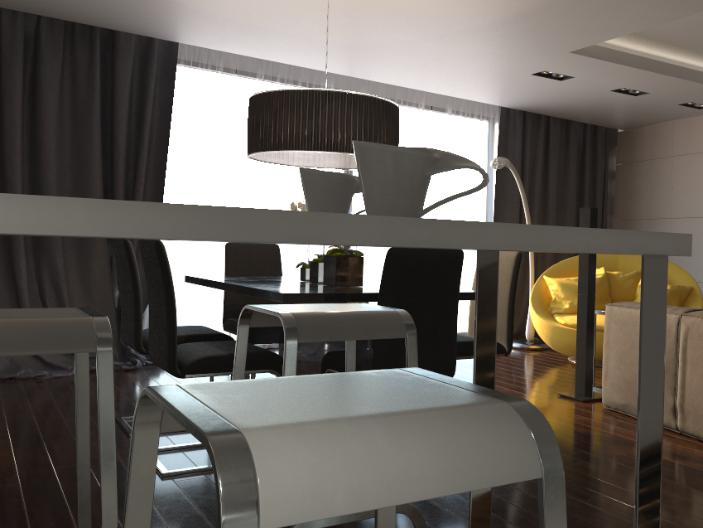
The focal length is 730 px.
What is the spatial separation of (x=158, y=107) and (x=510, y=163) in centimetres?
297

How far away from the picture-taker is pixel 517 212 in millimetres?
7849

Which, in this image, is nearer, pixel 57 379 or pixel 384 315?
pixel 384 315

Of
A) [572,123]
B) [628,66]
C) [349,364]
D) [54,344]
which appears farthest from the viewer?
[572,123]

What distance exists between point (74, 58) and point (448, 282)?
3.99 meters

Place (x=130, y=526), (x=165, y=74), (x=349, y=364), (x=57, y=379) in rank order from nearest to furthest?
(x=130, y=526), (x=349, y=364), (x=57, y=379), (x=165, y=74)

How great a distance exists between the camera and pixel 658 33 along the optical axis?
211 inches

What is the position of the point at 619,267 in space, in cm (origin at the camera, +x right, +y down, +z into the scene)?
(257, 3, 676)

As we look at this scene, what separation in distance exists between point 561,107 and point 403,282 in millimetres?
5204

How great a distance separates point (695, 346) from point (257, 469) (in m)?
3.54

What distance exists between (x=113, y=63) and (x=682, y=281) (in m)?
5.12

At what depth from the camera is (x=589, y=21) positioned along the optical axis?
15.2 feet

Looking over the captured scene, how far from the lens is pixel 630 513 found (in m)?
2.63

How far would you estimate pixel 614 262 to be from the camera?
268 inches

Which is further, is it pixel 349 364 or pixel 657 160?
pixel 657 160

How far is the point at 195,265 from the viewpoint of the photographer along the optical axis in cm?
642

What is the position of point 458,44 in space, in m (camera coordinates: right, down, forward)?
(0.80, -1.64, 5.36)

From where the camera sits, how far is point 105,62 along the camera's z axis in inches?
232

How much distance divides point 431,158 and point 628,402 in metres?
3.47

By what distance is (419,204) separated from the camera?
115 cm

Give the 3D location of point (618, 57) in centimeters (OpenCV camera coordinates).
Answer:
(215, -166, 562)

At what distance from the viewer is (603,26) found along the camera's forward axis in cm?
472
